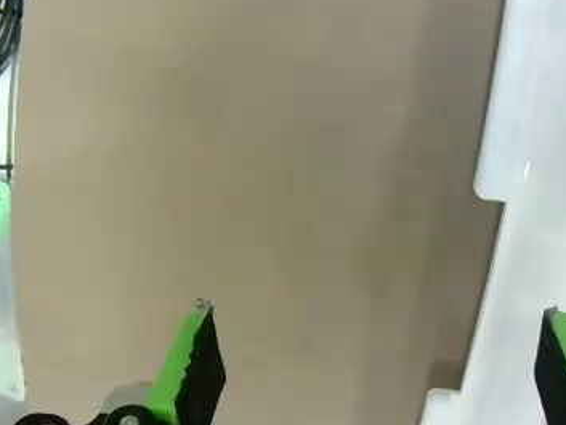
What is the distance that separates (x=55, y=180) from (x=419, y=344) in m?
0.222

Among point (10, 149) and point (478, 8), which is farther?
point (10, 149)

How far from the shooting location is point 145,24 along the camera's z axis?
0.285 metres

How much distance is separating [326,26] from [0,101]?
0.360 meters

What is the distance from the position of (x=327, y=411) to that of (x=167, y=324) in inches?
4.07

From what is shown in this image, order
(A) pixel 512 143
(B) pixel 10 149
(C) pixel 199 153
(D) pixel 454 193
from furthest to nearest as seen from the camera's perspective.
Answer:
1. (B) pixel 10 149
2. (C) pixel 199 153
3. (D) pixel 454 193
4. (A) pixel 512 143

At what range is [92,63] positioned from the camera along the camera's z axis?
298 millimetres

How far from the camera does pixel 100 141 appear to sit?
308 millimetres

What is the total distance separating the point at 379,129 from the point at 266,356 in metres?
0.140

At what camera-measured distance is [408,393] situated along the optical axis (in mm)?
305

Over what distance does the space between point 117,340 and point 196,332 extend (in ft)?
0.758

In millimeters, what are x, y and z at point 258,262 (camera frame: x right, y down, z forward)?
(-13, 26, 304)

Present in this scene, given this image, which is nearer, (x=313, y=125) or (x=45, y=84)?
(x=313, y=125)

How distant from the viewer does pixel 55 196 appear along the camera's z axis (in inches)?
12.78

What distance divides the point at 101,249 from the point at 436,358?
195 millimetres

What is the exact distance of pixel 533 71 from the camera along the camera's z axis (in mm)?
223

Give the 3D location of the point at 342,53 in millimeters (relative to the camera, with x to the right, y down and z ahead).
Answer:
(27, -74, 266)

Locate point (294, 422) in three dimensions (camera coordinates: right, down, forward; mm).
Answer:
(5, 123, 328)

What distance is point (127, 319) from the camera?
1.099ft

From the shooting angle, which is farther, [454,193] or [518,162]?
[454,193]

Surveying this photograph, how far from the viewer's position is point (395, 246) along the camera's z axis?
284 mm

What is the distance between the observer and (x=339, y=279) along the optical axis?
296 mm

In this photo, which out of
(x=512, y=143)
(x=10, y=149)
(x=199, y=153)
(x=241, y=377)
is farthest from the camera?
(x=10, y=149)
